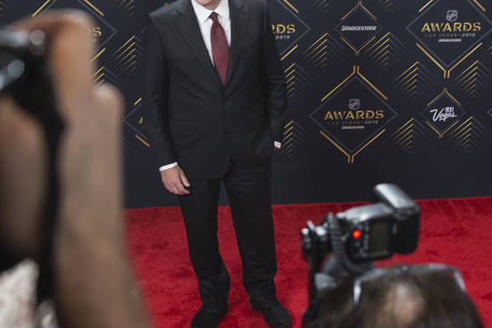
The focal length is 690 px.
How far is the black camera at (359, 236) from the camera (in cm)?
142.2
